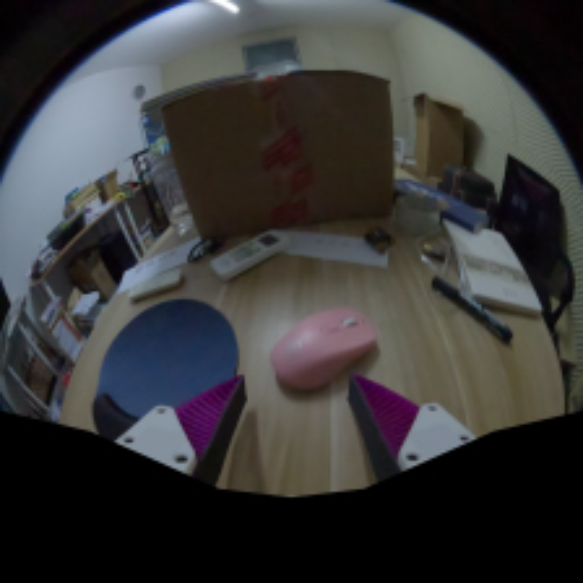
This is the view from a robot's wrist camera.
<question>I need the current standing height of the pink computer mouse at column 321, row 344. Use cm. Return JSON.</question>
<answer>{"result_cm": 3}</answer>
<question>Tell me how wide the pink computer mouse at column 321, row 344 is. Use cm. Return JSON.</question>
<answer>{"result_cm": 6}</answer>
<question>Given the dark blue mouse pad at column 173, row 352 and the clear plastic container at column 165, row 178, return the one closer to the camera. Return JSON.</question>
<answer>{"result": "dark blue mouse pad"}</answer>
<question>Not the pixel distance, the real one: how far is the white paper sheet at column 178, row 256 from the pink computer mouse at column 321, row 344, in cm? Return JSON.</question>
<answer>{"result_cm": 38}</answer>
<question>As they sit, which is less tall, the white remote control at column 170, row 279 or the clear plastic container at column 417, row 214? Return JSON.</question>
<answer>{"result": "white remote control"}</answer>
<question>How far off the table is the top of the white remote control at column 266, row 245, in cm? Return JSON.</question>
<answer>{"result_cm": 2}</answer>
